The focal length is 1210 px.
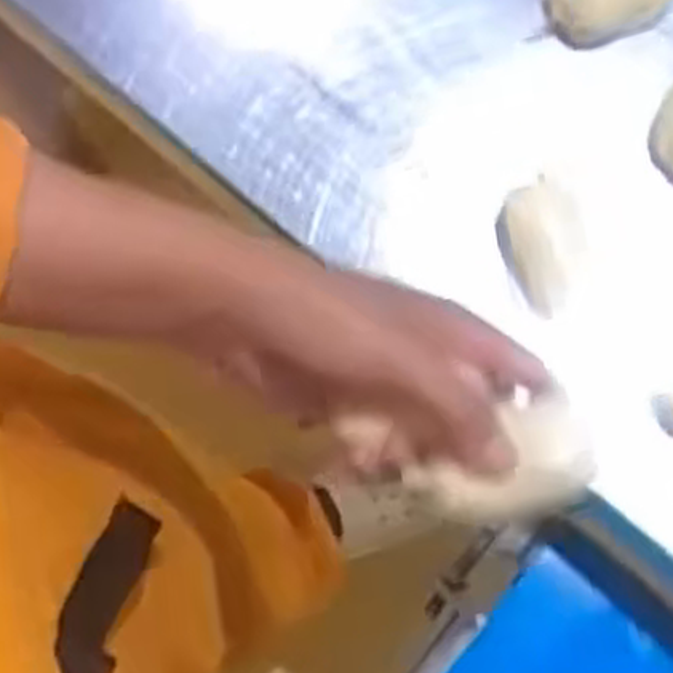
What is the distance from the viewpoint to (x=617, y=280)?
726 millimetres

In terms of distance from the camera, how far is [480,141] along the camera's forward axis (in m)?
0.730

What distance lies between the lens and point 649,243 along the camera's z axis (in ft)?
2.339

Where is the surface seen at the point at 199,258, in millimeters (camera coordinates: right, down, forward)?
(-49, -28, 433)

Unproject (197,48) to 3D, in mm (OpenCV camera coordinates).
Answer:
(-82, -170, 701)

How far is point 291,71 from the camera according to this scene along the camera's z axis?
71.4 cm

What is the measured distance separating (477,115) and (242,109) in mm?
143

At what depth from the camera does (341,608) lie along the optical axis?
136.3 centimetres

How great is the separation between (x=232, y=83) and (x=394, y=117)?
0.331ft

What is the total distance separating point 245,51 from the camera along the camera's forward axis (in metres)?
0.705

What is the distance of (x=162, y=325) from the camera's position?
45.3 cm

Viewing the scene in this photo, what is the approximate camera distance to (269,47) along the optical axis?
0.708 metres

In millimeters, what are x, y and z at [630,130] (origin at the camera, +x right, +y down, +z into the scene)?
(169, -119, 685)

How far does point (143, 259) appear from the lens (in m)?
0.434
